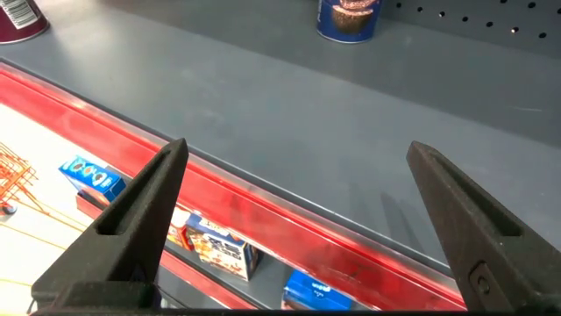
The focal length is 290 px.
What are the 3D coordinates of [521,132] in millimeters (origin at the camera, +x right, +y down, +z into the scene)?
(173, -18, 203)

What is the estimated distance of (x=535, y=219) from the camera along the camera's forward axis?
6.41 inches

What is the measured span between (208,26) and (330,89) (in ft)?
0.48

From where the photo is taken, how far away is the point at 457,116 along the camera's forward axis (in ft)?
0.69

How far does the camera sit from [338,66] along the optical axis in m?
0.25

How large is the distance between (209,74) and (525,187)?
24.0 centimetres

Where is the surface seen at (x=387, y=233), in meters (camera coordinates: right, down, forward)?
(0.059, 0.042, 0.157)

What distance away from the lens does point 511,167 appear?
18.5 cm

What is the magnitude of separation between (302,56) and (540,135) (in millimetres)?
187

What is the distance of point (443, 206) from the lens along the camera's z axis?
97mm

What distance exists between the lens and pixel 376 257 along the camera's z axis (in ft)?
0.50

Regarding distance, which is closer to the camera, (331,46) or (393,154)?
(393,154)

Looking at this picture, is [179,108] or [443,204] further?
[179,108]

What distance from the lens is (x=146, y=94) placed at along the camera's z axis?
22.8 cm

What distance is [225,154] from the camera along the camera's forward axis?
191 millimetres

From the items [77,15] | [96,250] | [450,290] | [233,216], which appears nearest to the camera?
[96,250]

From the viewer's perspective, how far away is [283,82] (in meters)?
0.23

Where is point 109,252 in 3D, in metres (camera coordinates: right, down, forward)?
(-0.042, 0.023, 0.070)

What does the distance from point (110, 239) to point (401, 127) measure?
19.0cm

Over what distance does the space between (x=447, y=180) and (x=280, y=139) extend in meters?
0.12

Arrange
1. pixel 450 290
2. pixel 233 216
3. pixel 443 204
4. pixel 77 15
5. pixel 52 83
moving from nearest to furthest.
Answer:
pixel 443 204 → pixel 450 290 → pixel 233 216 → pixel 52 83 → pixel 77 15

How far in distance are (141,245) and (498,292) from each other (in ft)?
0.31

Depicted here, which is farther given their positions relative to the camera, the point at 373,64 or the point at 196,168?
the point at 373,64
